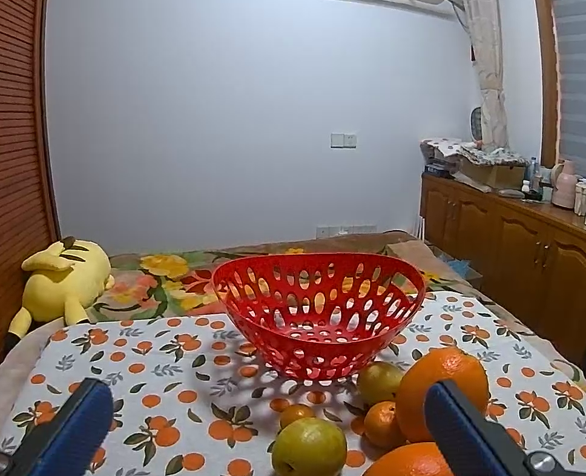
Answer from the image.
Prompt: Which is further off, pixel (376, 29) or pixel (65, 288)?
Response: pixel (376, 29)

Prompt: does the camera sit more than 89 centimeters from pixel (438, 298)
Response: no

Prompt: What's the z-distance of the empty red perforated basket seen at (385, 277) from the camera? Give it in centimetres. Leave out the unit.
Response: 48.9

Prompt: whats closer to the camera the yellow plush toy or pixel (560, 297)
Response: yellow plush toy

